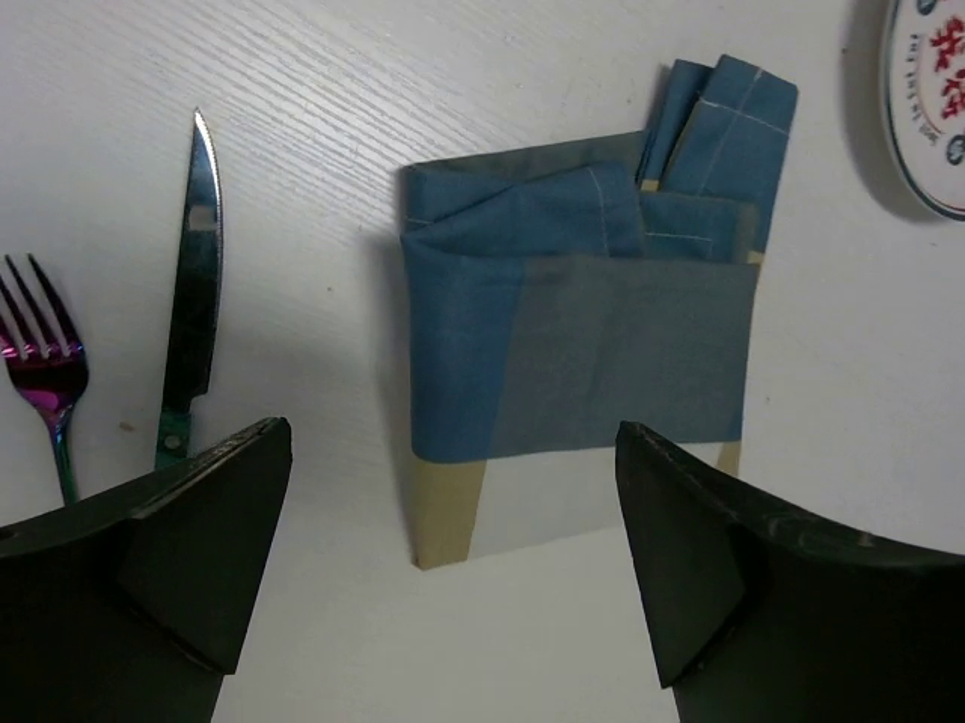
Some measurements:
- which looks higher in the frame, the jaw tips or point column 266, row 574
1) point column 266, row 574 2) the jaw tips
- 2)
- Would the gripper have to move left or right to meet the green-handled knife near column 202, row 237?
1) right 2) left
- 2)
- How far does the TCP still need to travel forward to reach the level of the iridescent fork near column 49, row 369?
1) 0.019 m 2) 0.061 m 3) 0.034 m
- 2)
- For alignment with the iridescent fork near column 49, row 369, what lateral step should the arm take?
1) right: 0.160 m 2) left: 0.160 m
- 2)
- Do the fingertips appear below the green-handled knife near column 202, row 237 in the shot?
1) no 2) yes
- 2)
